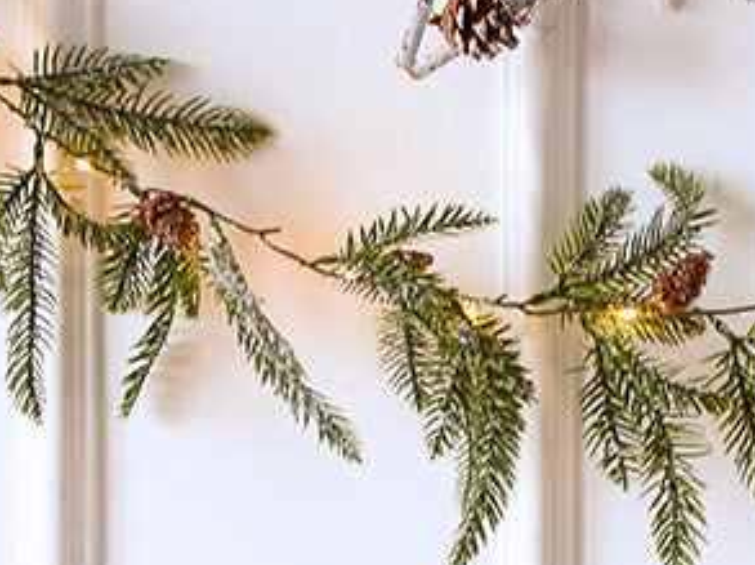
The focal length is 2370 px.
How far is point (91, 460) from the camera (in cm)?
128.7
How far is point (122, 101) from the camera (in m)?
1.270
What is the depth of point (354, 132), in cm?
128.5
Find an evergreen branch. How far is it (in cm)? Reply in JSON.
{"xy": [274, 349], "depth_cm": 124.8}
